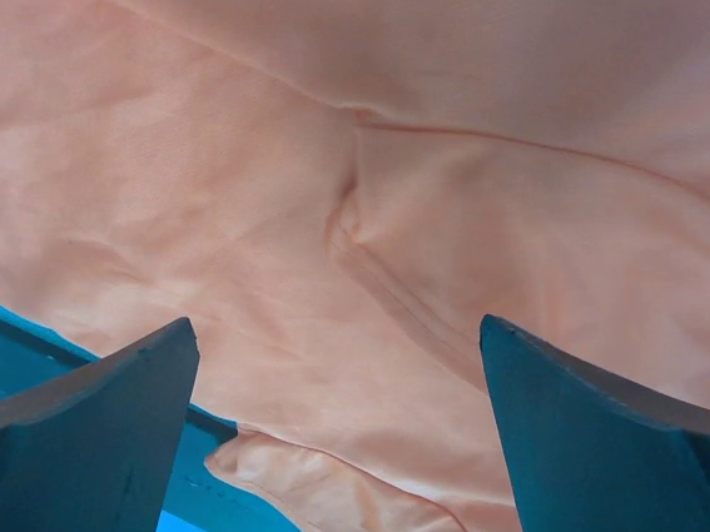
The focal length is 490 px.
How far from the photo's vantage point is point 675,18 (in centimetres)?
14.1

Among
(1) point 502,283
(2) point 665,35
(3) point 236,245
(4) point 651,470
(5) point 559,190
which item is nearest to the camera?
(4) point 651,470

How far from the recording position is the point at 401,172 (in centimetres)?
18.7

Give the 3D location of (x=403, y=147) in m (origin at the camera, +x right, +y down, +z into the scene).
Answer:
(0.018, -0.044, 0.182)

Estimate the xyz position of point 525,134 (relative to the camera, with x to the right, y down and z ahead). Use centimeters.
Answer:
(5.8, -4.5, 16.8)

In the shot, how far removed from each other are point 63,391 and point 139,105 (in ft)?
0.501

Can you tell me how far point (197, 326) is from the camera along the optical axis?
26.9 centimetres

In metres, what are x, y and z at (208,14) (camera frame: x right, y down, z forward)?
(-0.053, -0.091, 0.176)

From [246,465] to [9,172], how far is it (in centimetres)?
21.9

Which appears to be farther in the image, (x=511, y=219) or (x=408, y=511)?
(x=408, y=511)

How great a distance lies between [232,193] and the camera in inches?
8.44

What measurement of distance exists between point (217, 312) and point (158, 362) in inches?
5.69

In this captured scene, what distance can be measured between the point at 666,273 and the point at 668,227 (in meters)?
0.019

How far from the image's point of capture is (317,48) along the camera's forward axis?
0.564 feet

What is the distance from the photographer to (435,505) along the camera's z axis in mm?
290

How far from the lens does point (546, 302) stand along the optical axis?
0.201m

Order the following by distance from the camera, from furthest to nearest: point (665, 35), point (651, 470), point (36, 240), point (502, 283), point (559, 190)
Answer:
1. point (36, 240)
2. point (502, 283)
3. point (559, 190)
4. point (665, 35)
5. point (651, 470)

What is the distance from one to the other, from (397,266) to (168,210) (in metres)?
0.112

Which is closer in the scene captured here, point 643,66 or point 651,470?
point 651,470

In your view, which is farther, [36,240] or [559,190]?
[36,240]

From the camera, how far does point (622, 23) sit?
14.5 centimetres

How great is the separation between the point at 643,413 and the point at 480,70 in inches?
4.81

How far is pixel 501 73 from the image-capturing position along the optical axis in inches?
6.31
